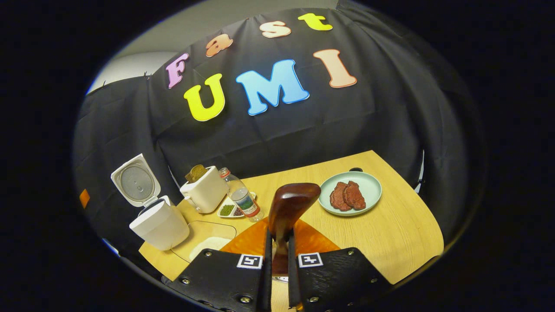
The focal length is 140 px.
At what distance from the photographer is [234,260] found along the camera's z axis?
0.061 metres

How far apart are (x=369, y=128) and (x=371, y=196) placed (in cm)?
52.2

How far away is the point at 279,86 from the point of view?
67.9 centimetres

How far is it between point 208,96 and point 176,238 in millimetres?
907

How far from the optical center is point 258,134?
807mm

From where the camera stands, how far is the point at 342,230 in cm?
27.6

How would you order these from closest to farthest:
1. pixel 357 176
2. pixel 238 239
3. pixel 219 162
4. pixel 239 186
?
pixel 238 239 → pixel 239 186 → pixel 357 176 → pixel 219 162

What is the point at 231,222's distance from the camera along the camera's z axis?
0.447 m

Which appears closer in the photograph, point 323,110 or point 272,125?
point 323,110

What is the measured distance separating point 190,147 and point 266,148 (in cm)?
58.2

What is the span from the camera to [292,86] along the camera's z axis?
66.9 centimetres

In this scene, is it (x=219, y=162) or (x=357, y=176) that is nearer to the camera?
(x=357, y=176)

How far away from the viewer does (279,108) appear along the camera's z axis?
729mm

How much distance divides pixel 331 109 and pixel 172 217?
0.913m

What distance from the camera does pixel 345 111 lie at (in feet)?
2.150

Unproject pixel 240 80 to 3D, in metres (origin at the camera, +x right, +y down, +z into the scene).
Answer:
(-0.226, -0.530, 0.690)

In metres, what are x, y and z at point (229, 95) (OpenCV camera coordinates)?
(-0.300, -0.439, 0.734)

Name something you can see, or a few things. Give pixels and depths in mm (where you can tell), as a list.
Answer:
- bottle (240, 197): 382 mm
- wooden spoon (288, 208): 89 mm
- rice cooker (159, 225)
